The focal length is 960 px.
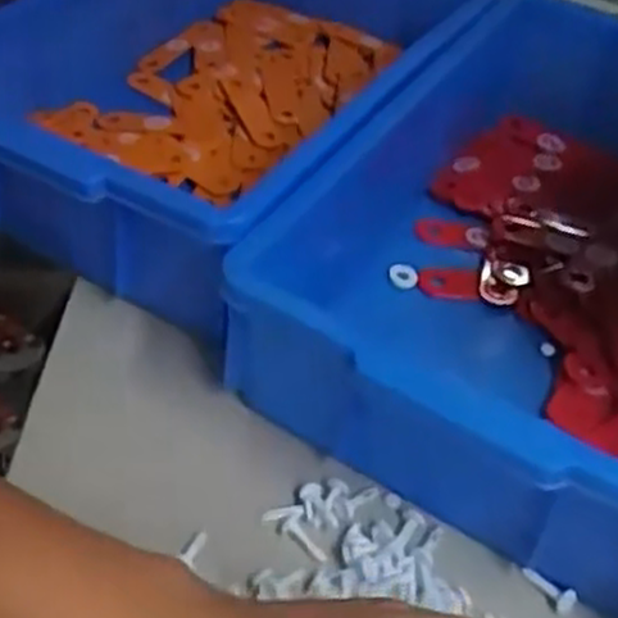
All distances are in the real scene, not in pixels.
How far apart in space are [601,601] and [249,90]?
41.1 centimetres

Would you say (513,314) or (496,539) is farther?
(513,314)

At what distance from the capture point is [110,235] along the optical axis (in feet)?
1.629

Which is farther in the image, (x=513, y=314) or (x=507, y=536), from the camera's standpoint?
(x=513, y=314)

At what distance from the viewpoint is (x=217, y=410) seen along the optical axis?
0.495m

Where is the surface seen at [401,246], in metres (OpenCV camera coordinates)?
(0.056, -0.039, 0.596)

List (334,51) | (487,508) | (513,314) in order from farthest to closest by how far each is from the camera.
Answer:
(334,51) > (513,314) > (487,508)

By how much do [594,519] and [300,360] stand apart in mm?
132

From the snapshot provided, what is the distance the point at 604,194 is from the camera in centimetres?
64.2

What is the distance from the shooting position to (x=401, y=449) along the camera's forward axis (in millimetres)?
435

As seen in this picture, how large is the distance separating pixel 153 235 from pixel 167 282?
4.3cm

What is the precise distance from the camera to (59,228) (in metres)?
0.516

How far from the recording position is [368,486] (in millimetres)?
467

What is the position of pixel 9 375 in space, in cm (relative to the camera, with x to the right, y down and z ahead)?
(-33.6, 7.4, 105.9)

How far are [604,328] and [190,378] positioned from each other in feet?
0.743

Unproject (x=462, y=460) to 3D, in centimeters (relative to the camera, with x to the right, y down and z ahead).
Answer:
(6.1, 6.1, 40.9)

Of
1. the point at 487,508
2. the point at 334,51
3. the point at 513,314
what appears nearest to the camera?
the point at 487,508

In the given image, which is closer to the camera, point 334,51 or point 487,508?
point 487,508

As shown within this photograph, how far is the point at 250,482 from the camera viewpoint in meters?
0.466

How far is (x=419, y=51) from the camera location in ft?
1.893

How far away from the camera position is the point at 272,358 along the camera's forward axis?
1.474 feet

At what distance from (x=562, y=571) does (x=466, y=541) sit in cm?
4.4

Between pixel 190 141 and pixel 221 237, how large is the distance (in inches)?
8.88
